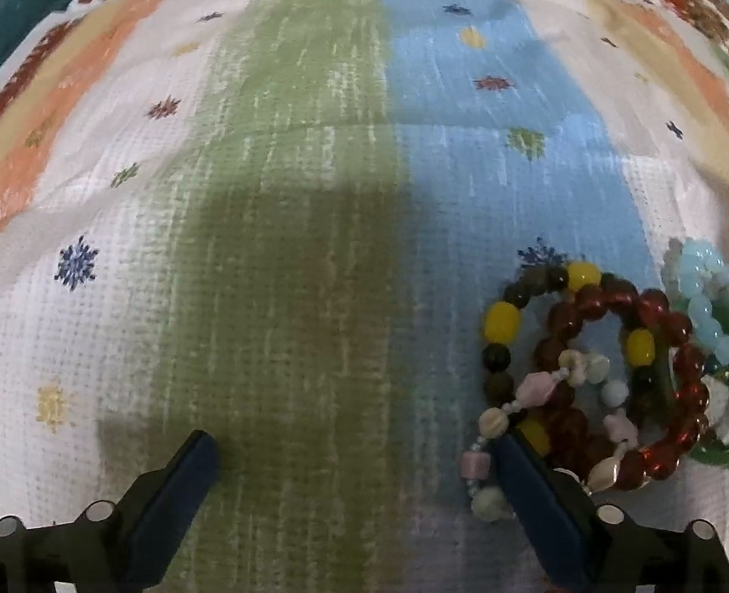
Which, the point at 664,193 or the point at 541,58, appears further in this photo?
the point at 541,58

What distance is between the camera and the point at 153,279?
0.124 metres

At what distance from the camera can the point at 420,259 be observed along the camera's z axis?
0.422ft

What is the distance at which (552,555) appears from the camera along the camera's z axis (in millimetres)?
59

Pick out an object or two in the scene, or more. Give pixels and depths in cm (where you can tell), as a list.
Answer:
- bedspread [288, 177]: 14.2 cm
- dark red bead bracelet [625, 306]
- pastel shell-bead bracelet [539, 388]

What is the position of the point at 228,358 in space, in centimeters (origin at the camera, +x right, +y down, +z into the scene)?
(-4.3, 1.9, 11.3)

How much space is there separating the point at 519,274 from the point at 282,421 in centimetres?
9.4

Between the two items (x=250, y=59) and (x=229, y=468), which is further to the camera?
(x=250, y=59)

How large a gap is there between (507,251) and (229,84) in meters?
0.169

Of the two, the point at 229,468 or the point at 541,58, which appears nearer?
the point at 229,468

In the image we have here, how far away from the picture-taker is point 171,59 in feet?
0.648

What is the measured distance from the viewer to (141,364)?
11.1 centimetres

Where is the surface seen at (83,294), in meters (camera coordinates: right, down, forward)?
(-0.112, -0.004, 0.120)

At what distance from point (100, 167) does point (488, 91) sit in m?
0.206

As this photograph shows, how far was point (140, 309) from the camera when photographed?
11.9 centimetres

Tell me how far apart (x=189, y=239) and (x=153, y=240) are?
17mm

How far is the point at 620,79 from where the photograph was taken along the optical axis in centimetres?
18.7

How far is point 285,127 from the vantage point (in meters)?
0.159
